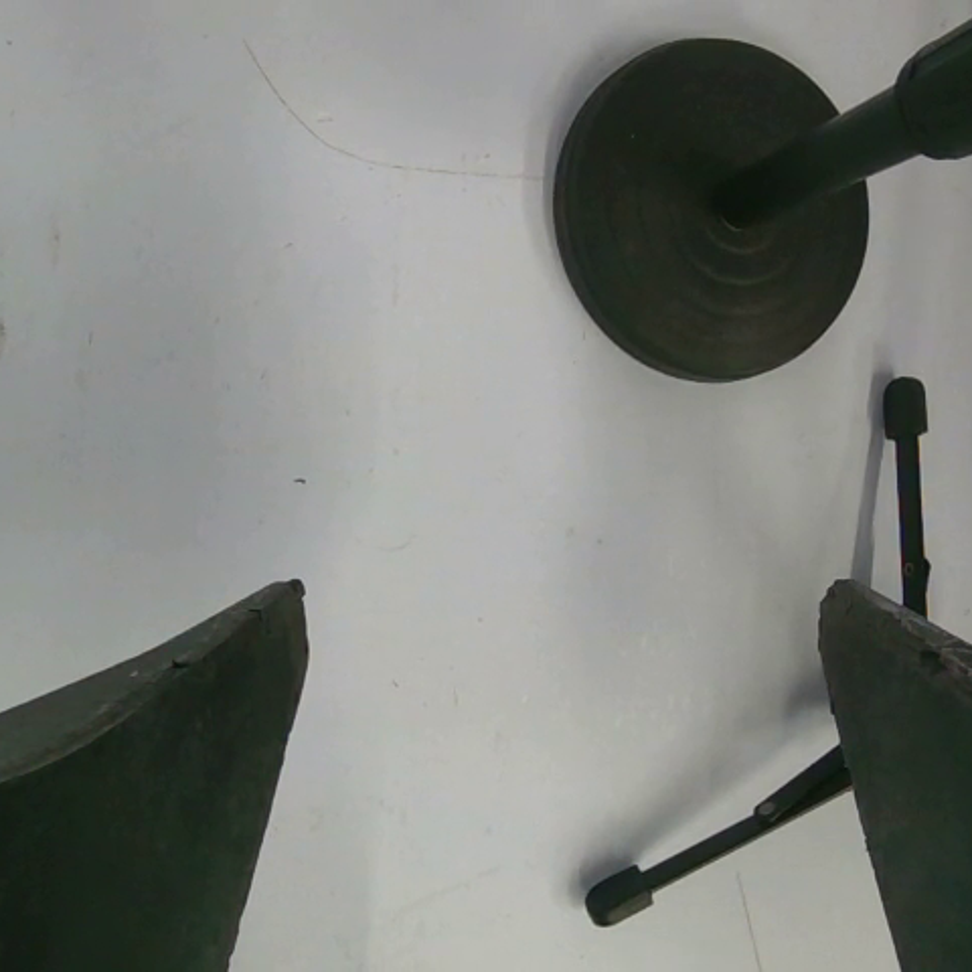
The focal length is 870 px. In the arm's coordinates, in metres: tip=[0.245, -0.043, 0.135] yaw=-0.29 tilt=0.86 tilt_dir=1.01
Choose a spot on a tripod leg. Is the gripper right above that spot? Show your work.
Tripod leg: pixel (760, 811)
Where the gripper would land: (443, 530)
Gap right in the image ~ 0.104 m
Gap up in the image ~ -0.098 m
Image right, in the arm's axes = (cos(yaw), sin(yaw)) = (cos(-0.29), sin(-0.29)) = (0.958, -0.286)
Image up, in the arm's axes = (-sin(yaw), cos(yaw)) = (0.286, 0.958)
Move = gap right * image right + gap up * image up = 0.104 * (0.958, -0.286) + (-0.098) * (0.286, 0.958) = (0.072, -0.124) m
Goal = tip + move = (0.245, -0.043) + (0.072, -0.124) = (0.317, -0.167) m
Length of the move = sqrt(0.072**2 + (-0.124)**2) = 0.143 m
Lined up (within 0.02 m)? 0.143 >= 0.02, so no
